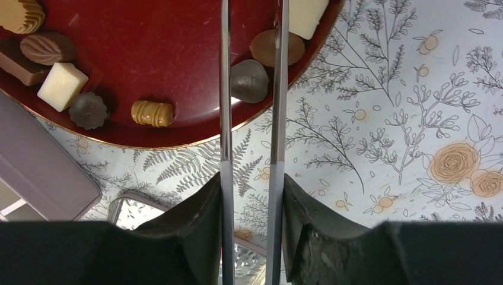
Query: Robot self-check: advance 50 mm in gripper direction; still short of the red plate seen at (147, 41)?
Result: Yep.
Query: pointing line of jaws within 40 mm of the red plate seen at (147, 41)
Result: Nope.
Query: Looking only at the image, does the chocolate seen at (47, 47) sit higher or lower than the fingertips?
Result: Higher.
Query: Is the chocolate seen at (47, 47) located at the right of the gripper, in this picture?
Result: Nope.
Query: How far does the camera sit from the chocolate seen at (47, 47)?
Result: 189 mm.
